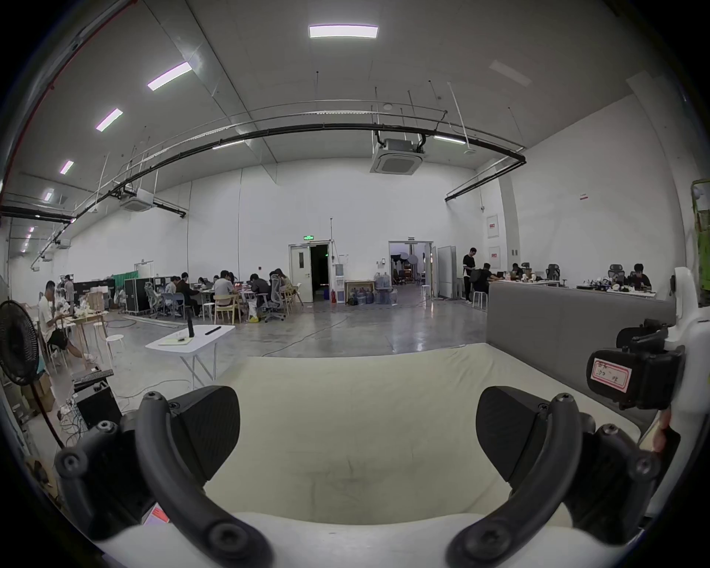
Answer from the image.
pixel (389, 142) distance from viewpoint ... 11 feet
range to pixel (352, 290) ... 23 feet
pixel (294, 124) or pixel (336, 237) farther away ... pixel (336, 237)
